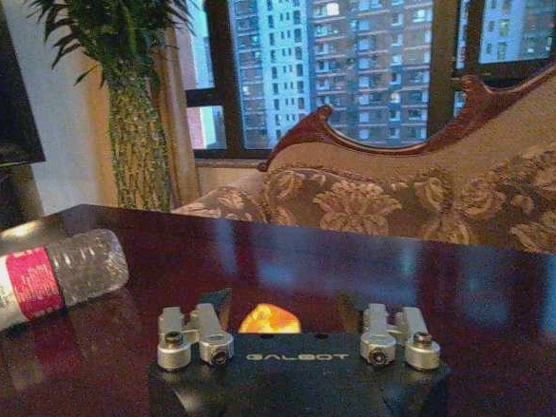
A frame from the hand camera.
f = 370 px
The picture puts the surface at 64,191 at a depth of 2.12 m.
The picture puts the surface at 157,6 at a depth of 1.65 m.
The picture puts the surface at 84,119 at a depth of 2.18 m.
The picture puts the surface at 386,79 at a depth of 2.00 m.
